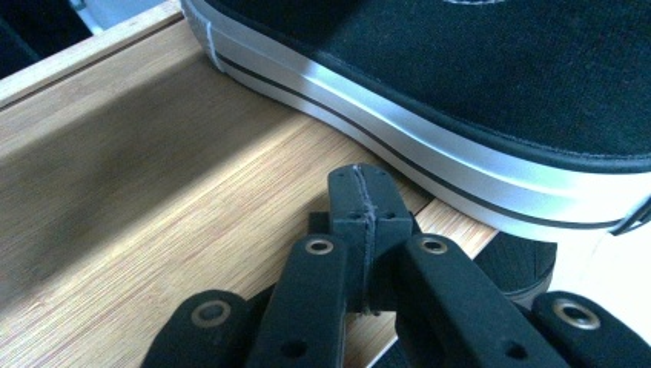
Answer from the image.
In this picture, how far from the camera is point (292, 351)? 4.9 cm
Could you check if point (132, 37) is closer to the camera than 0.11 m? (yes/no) No
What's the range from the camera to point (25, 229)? 12.8 cm
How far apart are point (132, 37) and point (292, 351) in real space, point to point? 21.2 cm
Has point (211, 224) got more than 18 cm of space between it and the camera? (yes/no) No
